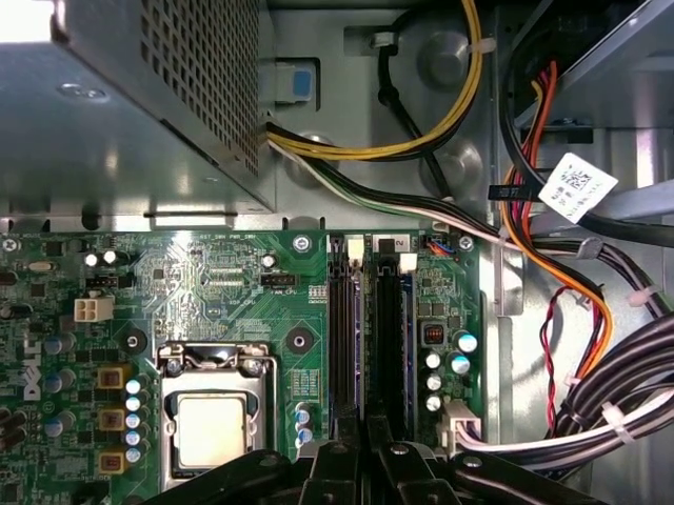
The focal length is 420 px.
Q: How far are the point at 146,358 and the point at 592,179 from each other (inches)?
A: 7.1 in
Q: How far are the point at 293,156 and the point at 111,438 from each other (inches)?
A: 5.8 in
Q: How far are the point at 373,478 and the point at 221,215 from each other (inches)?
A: 5.1 in
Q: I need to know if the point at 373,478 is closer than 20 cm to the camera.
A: yes
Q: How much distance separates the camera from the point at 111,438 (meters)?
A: 0.183 m
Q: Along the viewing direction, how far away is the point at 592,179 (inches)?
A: 3.9 in
